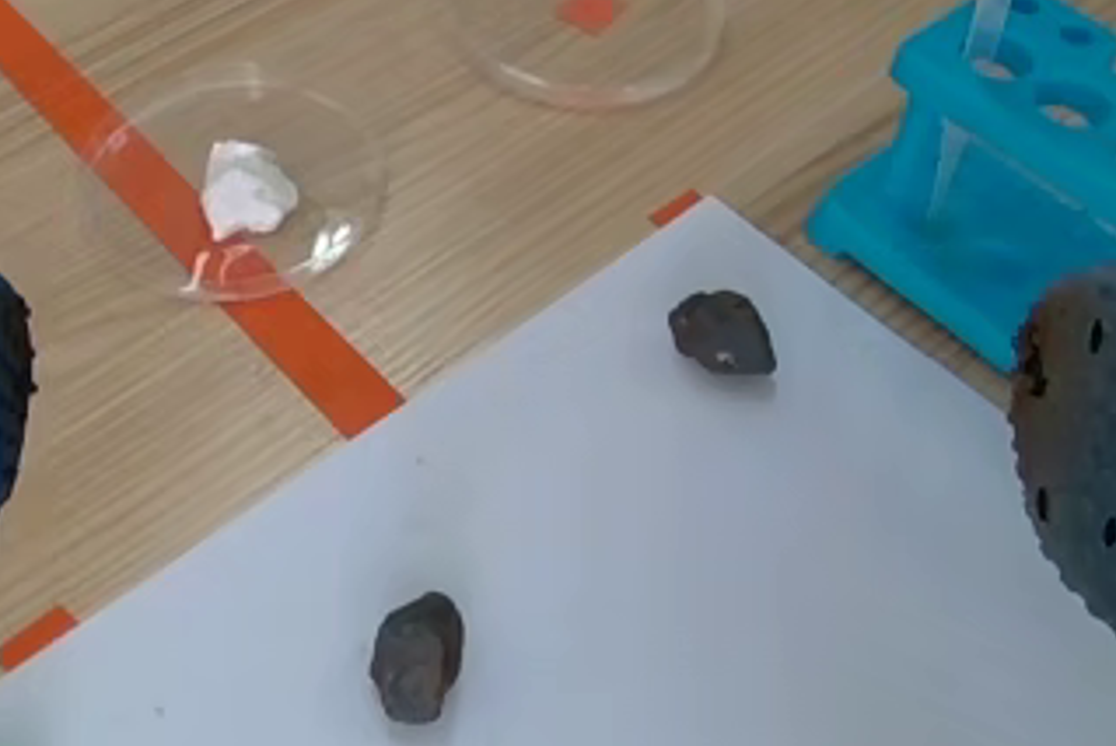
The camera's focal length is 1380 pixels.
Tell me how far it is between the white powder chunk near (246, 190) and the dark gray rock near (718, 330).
0.139 metres

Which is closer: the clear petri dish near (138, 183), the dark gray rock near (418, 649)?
The dark gray rock

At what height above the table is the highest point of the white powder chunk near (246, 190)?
0.017 metres

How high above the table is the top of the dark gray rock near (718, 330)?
0.021 metres

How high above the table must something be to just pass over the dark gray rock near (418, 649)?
0.021 metres

